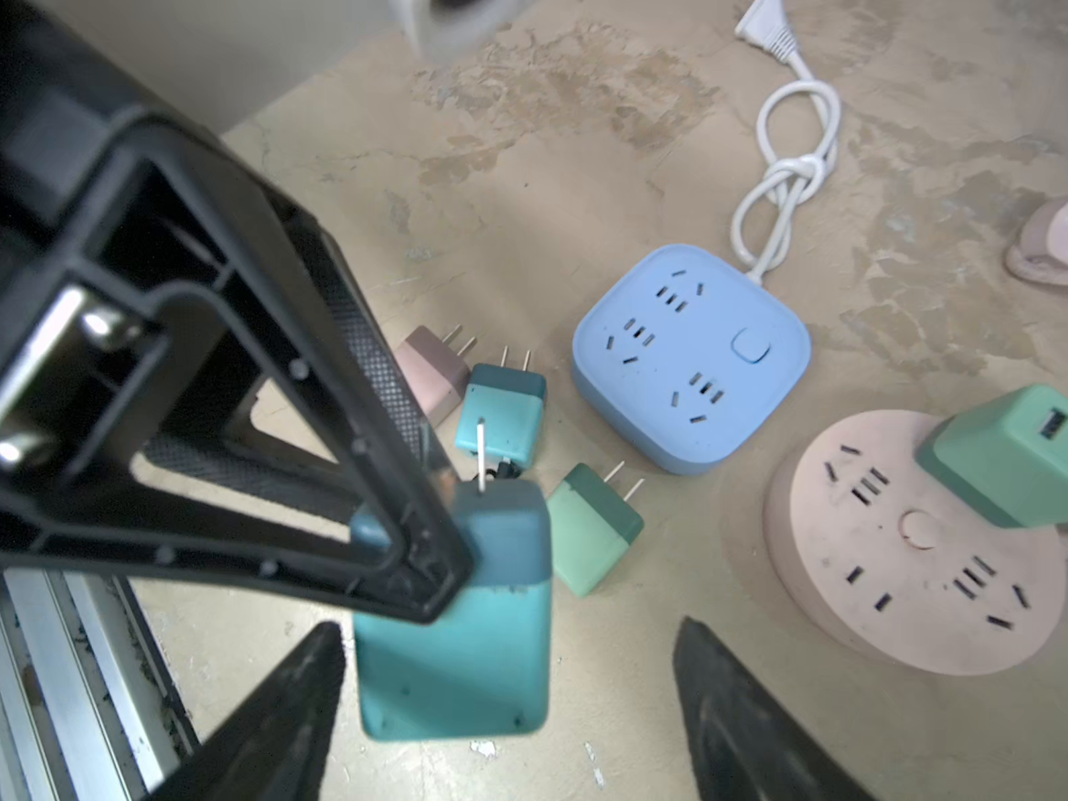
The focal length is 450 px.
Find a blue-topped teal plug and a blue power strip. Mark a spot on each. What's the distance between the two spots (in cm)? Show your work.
Blue-topped teal plug: pixel (506, 395), depth ≈ 23.5 cm
Blue power strip: pixel (689, 347), depth ≈ 22.7 cm
Offset across the image ≈ 9.4 cm
Depth offset = 23.5 - 22.7 = 0.8 cm
Distance = sqrt(offset across the image^2 + depth offset^2) = sqrt(9.4^2 + 0.8^2) = 9.4 cm
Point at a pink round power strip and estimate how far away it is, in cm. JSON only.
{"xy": [940, 591], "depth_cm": 18.0}
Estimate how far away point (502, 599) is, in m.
0.089
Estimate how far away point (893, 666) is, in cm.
19.7
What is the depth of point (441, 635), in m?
0.090
